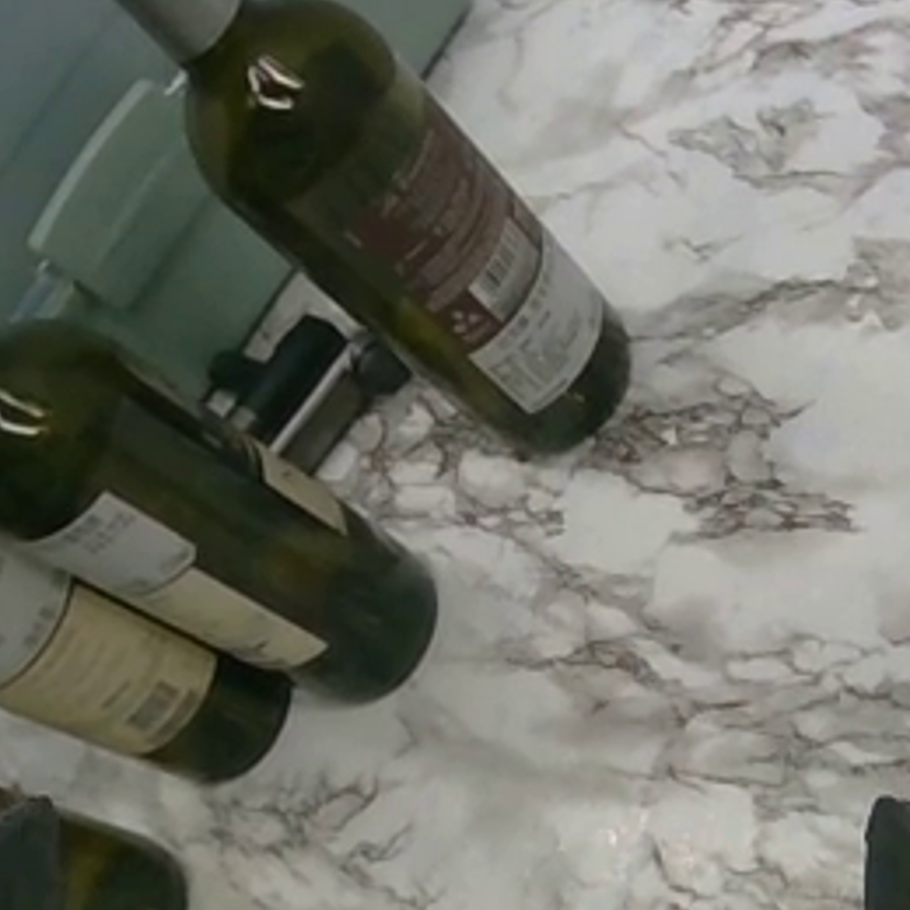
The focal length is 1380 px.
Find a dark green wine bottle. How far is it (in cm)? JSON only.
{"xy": [316, 134], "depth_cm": 41.7}
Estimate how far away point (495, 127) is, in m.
0.66
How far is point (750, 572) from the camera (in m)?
0.51
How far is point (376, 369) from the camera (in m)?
0.62
